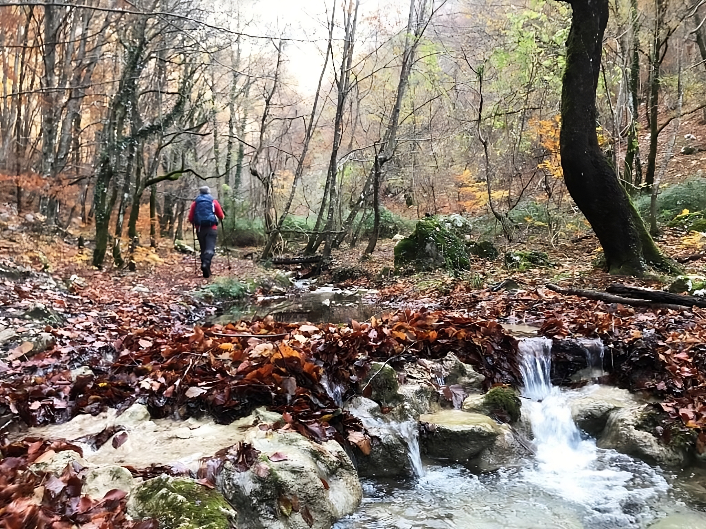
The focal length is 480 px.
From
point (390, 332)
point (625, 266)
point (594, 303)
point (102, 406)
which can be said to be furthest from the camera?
point (625, 266)

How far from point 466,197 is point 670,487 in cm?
1913

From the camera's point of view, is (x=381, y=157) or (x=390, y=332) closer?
(x=390, y=332)

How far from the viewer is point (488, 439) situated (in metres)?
3.85

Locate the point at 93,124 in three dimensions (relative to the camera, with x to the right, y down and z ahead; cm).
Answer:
(-983, -532, 1805)

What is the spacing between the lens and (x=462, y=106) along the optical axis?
20312mm

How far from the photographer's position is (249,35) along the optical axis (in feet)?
17.1

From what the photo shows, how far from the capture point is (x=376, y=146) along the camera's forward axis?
1748 cm

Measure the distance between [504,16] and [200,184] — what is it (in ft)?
55.7

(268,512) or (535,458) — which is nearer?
(268,512)

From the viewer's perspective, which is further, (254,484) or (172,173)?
(172,173)

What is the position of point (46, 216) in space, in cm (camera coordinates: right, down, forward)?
(-999, -156, 1553)

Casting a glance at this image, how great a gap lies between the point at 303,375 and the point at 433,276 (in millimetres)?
7585

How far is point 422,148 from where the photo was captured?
20.8 meters

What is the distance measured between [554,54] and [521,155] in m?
5.27

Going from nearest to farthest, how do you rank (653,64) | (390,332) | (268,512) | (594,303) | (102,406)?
1. (268,512)
2. (102,406)
3. (390,332)
4. (594,303)
5. (653,64)

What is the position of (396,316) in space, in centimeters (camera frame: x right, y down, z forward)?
(54, 63, 582)

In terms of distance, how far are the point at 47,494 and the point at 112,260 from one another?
1268cm

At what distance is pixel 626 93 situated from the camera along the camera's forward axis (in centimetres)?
1189

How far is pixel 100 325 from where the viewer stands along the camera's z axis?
22.4 ft

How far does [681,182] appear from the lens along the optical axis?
14.2 meters

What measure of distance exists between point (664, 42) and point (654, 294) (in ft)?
30.0

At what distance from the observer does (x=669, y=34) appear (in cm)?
1137
